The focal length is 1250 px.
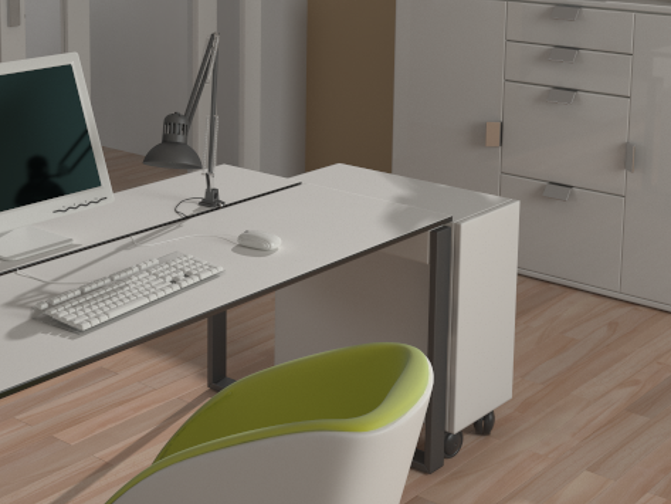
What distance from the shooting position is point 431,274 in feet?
10.8

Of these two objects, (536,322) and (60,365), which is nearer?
(60,365)

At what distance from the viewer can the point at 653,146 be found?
178 inches

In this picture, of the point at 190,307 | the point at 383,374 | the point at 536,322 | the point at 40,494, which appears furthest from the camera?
the point at 536,322

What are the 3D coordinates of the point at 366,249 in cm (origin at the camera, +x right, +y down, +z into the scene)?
(7, -1, 300)

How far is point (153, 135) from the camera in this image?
529 cm

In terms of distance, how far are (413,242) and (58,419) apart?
118 cm

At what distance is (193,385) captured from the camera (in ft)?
12.9

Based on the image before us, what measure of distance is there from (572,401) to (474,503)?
73 centimetres

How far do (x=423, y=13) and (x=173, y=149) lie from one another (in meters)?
2.37

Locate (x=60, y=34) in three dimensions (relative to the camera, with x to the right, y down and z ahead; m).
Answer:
(-1.07, -0.84, 4.75)

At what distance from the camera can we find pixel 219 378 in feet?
12.8

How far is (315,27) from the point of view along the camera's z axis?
5.79 m

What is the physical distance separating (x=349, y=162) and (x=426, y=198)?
2370 mm

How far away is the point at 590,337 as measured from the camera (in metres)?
4.42

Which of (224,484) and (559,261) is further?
(559,261)

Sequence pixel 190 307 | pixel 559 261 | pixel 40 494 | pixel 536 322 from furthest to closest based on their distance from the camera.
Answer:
pixel 559 261 > pixel 536 322 > pixel 40 494 > pixel 190 307

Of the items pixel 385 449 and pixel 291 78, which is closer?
pixel 385 449

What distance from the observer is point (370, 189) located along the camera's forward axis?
3.58m

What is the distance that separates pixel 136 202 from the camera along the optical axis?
332cm

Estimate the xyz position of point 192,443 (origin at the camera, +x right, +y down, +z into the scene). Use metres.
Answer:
(-0.26, 0.34, 2.33)

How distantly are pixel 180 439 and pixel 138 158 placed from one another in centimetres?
305

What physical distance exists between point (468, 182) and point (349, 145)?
0.95 metres
